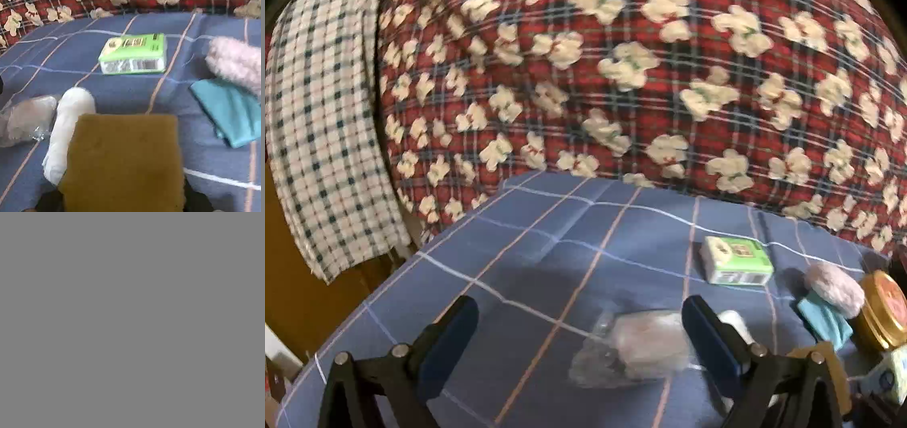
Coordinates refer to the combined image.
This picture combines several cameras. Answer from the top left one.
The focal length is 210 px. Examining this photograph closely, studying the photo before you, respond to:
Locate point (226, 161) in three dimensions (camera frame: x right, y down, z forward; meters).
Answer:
(0.068, 0.038, 0.129)

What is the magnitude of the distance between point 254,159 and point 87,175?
11.5 cm

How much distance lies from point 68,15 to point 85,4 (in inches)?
2.54

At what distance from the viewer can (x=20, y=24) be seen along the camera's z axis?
0.485 m

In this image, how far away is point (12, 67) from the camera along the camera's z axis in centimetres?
30.7

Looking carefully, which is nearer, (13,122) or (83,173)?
(83,173)

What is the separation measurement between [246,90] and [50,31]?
0.387 metres

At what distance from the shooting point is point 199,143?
5.63 inches

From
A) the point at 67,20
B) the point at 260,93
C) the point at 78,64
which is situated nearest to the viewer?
the point at 260,93

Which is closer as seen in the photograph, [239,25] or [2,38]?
[239,25]

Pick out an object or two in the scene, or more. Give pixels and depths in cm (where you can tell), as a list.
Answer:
- white soft roll (67, 131)
- blue checked sheet (138, 98): 18.8 cm
- brown-yellow sponge (124, 168): 9.2 cm
- teal cloth (231, 112): 14.0 cm
- green tissue pack (134, 55): 20.4 cm

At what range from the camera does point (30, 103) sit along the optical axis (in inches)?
7.57

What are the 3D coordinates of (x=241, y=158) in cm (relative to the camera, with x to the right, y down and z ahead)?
(7.9, 3.6, 12.8)

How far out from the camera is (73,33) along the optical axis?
13.18 inches

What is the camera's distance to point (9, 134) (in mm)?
176

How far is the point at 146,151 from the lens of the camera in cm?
9.8

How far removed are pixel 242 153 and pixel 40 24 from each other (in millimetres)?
516

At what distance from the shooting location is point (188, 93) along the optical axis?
7.07 inches
